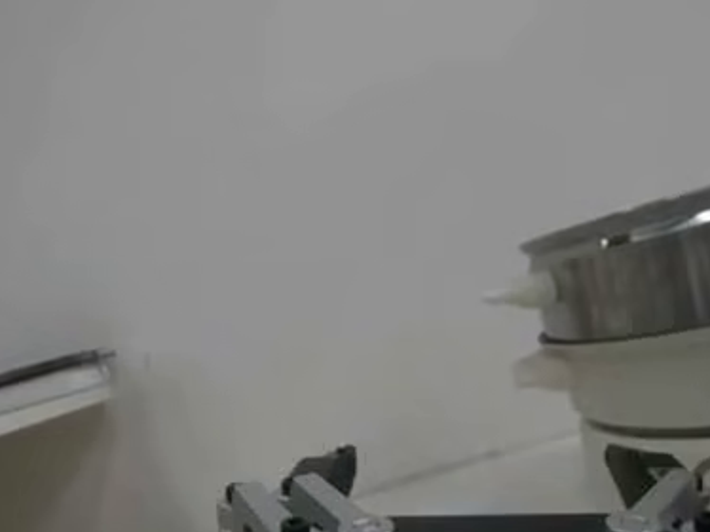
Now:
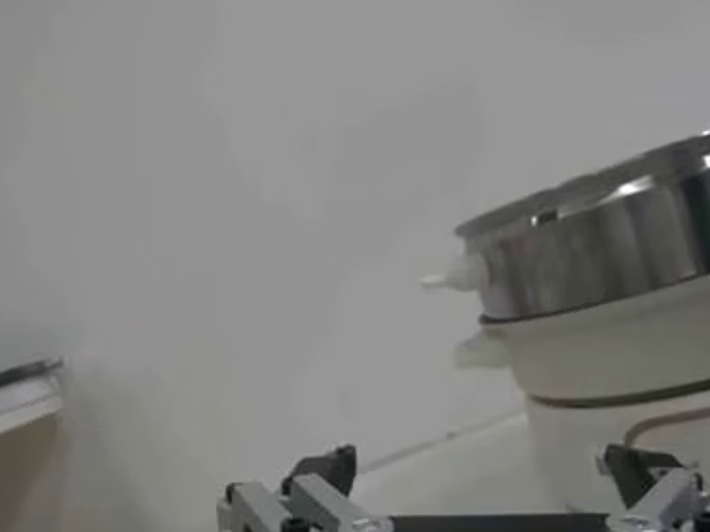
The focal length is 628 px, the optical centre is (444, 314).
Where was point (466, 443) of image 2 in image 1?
[508, 463]
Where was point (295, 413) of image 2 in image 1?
[337, 419]
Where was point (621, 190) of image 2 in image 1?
[700, 217]
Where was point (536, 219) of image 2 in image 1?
[606, 241]
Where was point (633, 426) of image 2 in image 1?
[703, 461]
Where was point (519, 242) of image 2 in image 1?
[588, 263]
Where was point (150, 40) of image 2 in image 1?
[224, 43]
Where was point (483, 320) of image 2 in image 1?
[543, 339]
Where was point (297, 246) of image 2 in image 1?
[351, 252]
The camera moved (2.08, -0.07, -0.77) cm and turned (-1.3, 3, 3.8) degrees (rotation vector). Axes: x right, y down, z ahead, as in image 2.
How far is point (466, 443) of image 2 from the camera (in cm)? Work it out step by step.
Match in image 1: (508, 463)
Lens distortion: small
Corrected for the turn = (508, 463) rotated by (1.3, -3, -3.8) degrees = (484, 444)
Shift in x = 484 − 466 = 18 px
Pixels from centre = 484 − 444 = 40 px
Depth = (focal length × move right − pixels from centre × move ahead) ÷ shift = (628 × 2.08 − 40 × (-0.77)) ÷ 18 = (1306.24 − (-30.8)) ÷ 18 = 1337.04 ÷ 18 = 74.3 cm
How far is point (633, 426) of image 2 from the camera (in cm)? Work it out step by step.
Match in image 1: (703, 461)
Lens distortion: small
Corrected for the turn = (703, 461) rotated by (1.3, -3, -3.8) degrees = (673, 427)
Shift in x = 673 − 633 = 40 px
Pixels from centre = 673 − 444 = 229 px
Depth = (focal length × move right − pixels from centre × move ahead) ÷ shift = (628 × 2.08 − 229 × (-0.77)) ÷ 40 = (1306.24 − (-176.33)) ÷ 40 = 1482.57 ÷ 40 = 37.1 cm
